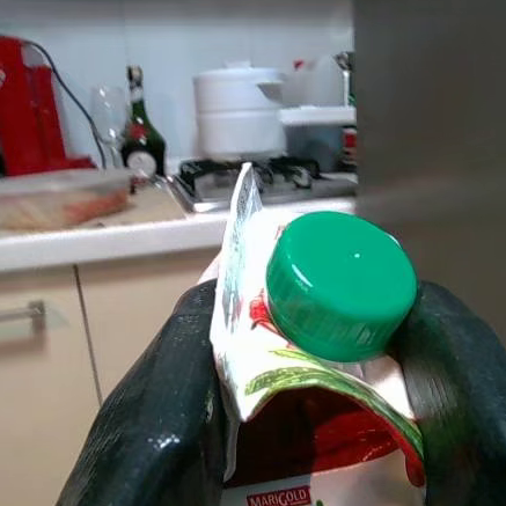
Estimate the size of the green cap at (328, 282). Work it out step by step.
Physical span ≈ 2.5 cm
Endpoints: (274, 255), (402, 319)
Apparent span = √((402 − 274)² + (319 − 255)²) = 143 px
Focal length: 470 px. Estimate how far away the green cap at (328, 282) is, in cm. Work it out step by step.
Distance from the camera = focal length × physical span ÷ apparent span = 470 × 2.5 ÷ 143 = 8.2 cm
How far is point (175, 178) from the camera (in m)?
1.001
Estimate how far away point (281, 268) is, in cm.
8.0
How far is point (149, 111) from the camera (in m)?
1.104
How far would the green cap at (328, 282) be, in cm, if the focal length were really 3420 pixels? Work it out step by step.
Distance from the camera = focal length × physical span ÷ apparent span = 3420 × 2.5 ÷ 143 = 59.8 cm
